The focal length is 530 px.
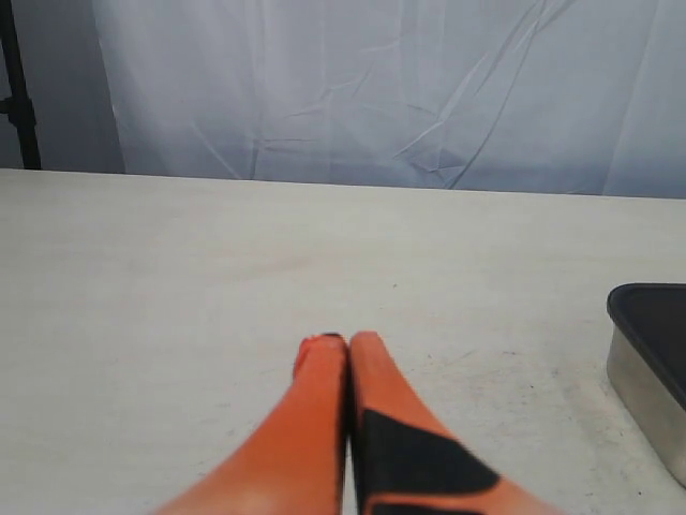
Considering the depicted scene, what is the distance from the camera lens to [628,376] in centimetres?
36.4

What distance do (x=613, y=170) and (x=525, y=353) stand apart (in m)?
0.463

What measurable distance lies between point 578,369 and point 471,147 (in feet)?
1.337

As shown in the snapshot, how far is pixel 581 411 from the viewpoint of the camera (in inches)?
14.53

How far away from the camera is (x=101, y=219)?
0.566 metres

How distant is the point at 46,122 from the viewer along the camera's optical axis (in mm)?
733

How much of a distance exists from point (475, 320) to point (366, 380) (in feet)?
1.241

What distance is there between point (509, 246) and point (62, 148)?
0.617 m

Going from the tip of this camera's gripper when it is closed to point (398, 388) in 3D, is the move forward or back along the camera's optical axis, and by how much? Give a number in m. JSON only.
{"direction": "back", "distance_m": 0.029}

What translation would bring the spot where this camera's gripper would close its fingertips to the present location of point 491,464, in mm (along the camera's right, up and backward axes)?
(90, -110, -207)

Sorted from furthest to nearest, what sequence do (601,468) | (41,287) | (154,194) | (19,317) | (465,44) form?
1. (465,44)
2. (154,194)
3. (41,287)
4. (19,317)
5. (601,468)

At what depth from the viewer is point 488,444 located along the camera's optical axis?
1.113 feet

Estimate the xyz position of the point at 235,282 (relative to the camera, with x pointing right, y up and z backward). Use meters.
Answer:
(-0.096, -0.045, -0.477)

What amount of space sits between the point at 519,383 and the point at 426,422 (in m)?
0.340

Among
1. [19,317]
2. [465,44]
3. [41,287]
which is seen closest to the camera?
[19,317]

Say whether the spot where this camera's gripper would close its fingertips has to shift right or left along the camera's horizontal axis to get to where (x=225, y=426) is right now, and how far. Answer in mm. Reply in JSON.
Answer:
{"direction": "left", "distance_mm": 76}

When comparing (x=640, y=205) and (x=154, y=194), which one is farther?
(x=640, y=205)

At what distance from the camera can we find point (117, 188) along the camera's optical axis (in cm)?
63.4

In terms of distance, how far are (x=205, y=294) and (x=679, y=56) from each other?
65.8cm

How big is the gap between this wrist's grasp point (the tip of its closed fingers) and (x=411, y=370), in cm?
28.8

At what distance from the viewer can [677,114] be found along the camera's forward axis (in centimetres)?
72.2

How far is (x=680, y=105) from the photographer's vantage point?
0.716m

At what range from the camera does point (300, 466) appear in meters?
0.069

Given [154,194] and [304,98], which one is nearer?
[154,194]

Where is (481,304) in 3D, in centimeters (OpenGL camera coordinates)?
(12.5, -6.3, -47.2)

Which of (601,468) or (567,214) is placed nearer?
(601,468)

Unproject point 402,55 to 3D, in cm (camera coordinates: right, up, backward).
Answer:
(7.9, 22.9, -68.4)
